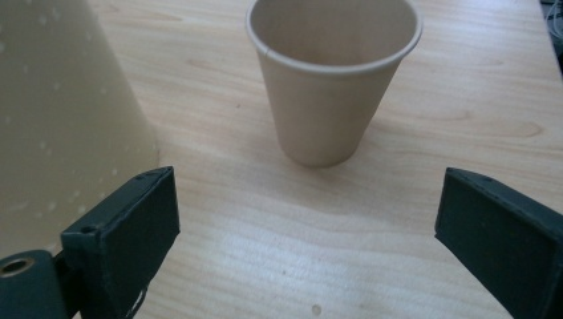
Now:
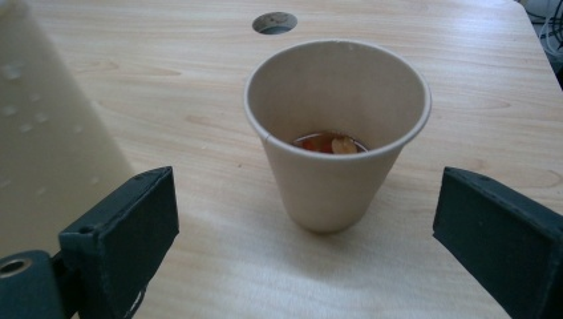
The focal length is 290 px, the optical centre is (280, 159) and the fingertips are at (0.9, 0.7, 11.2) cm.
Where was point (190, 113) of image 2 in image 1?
[191, 57]
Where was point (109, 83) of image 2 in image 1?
[110, 25]
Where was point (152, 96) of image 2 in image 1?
[153, 39]
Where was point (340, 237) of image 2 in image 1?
[330, 171]
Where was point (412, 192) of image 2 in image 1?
[400, 135]
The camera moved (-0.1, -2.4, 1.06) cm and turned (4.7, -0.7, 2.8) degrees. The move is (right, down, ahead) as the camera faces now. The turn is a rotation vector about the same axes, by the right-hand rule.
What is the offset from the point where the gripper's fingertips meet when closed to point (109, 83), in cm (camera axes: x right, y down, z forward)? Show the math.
In image 1: (110, 25)
Lens distortion: small
Without the rotation = (110, 25) rotated by (-4.7, 0.7, -2.8) degrees = (115, 62)
Disparity in y = 62 − 83 = -21 px
Pixels from centre = 62 − 159 = -97 px
Depth = (focal length × move down − pixels from centre × move ahead) ÷ disparity = (290 × (-2.4) − (-97) × 1.06) ÷ (-21) = (-696 − (-102.82)) ÷ (-21) = -593.18 ÷ (-21) = 28.2 cm
Right of the camera ≈ -16.8 cm
Down from the camera ≈ -7.5 cm
Offset = (right, down, depth) − fingertips = (-16.8, -7.5, 28.2) − (0.9, 0.7, 11.2) = (-17.7, -8.2, 17.0) cm
Between the fingers? no
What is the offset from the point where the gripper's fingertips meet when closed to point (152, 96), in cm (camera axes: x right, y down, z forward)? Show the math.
In image 1: (153, 39)
Lens distortion: small
Without the rotation = (153, 39) rotated by (-4.7, 0.7, -2.8) degrees = (156, 73)
Disparity in y = 73 − 96 = -23 px
Pixels from centre = 73 − 159 = -86 px
Depth = (focal length × move down − pixels from centre × move ahead) ÷ disparity = (290 × (-2.4) − (-86) × 1.06) ÷ (-23) = (-696 − (-91.16)) ÷ (-23) = -604.84 ÷ (-23) = 26.3 cm
Right of the camera ≈ -11.8 cm
Down from the camera ≈ -5.8 cm
Offset = (right, down, depth) − fingertips = (-11.8, -5.8, 26.3) − (0.9, 0.7, 11.2) = (-12.7, -6.5, 15.1) cm
Between the fingers? no
